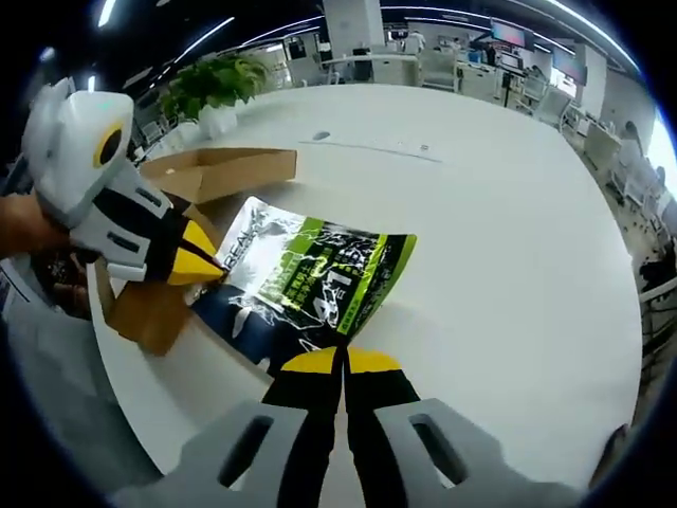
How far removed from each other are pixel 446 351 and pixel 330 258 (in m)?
0.121

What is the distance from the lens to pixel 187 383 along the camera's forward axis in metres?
0.156

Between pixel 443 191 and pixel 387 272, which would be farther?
pixel 443 191

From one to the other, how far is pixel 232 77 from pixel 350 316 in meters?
0.718

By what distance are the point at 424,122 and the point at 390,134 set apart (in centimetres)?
11.8

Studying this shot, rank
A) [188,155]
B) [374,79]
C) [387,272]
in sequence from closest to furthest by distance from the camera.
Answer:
[387,272] → [188,155] → [374,79]

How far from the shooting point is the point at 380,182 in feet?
0.964

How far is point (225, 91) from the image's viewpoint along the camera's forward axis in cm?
48.0

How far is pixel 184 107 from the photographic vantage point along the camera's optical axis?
0.457m

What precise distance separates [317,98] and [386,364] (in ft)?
2.761

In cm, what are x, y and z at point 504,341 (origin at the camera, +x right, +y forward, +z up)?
(14.4, 14.3, -7.9)

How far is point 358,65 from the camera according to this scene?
3.278m

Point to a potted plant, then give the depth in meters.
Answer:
(217,79), 0.435 meters

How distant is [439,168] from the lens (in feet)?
0.984

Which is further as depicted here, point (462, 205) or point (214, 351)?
point (462, 205)

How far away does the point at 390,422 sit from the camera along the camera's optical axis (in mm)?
49

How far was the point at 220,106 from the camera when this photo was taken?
21.11 inches

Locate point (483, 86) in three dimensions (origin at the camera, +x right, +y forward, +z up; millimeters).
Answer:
(1687, 1644, 1916)
